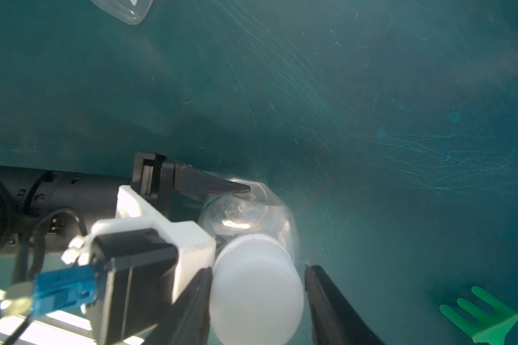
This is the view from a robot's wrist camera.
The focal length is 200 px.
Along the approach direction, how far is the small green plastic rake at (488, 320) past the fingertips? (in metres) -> 0.087
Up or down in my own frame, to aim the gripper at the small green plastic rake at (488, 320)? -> down
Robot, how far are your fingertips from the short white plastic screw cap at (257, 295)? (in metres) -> 0.009
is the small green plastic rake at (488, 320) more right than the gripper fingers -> Yes
